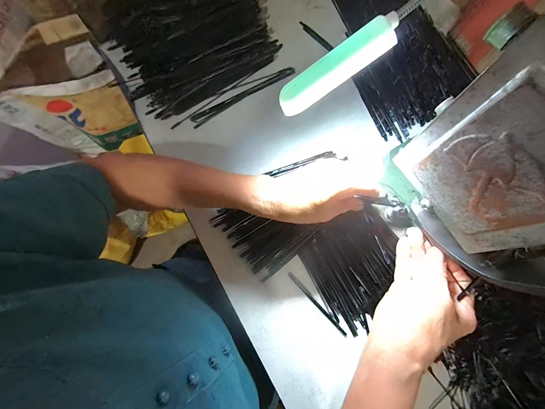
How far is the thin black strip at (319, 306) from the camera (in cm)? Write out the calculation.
Endpoints: (289, 272), (346, 336)
True span ≈ 10.8 cm
Apparent span = √((346 - 289)² + (336 - 272)²) = 86 px
Focal length ≈ 240 px
Depth = focal length × true span / apparent span = 240 × 10.8 / 86 = 30.1 cm
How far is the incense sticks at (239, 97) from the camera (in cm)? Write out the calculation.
Endpoints: (193, 122), (291, 67)
True span ≈ 18.2 cm
Apparent span = √((291 - 193)² + (122 - 67)²) = 112 px
Depth = focal length × true span / apparent span = 240 × 18.2 / 112 = 39.0 cm
